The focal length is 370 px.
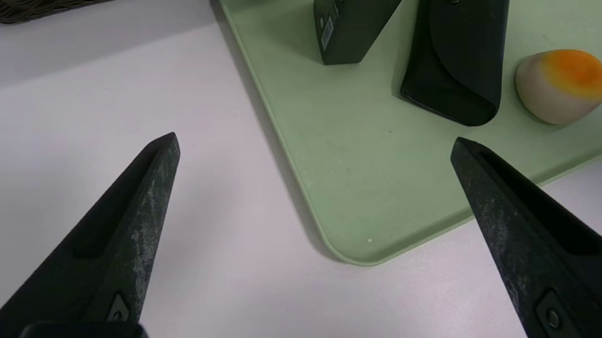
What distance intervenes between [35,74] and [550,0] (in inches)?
17.95

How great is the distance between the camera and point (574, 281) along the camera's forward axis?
72 mm

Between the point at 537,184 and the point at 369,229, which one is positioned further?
the point at 537,184

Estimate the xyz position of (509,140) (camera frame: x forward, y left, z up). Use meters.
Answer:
(0.311, -0.174, 0.024)

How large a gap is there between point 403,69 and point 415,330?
20.4cm

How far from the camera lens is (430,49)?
28.7cm

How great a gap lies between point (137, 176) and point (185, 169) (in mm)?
178

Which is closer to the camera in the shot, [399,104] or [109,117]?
[109,117]

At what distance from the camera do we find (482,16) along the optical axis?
0.287 meters

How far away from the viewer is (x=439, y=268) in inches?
11.05

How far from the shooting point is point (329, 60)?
11.60 inches

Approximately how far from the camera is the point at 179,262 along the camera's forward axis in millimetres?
254

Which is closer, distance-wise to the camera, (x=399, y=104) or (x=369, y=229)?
(x=369, y=229)

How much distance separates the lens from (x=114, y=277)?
0.238 feet

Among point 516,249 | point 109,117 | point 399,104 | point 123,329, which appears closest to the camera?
point 123,329

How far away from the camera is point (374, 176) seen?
0.287 meters

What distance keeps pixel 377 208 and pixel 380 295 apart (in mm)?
62

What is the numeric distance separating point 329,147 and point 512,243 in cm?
19.9

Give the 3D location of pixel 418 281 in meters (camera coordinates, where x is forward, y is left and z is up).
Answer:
(0.276, -0.087, -0.083)

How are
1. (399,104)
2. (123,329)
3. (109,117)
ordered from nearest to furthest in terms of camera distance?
(123,329) < (109,117) < (399,104)

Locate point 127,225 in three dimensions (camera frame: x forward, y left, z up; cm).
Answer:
(8.0, 3.9, -1.2)

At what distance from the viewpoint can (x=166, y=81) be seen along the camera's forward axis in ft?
0.921

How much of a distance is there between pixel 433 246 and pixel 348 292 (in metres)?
0.075
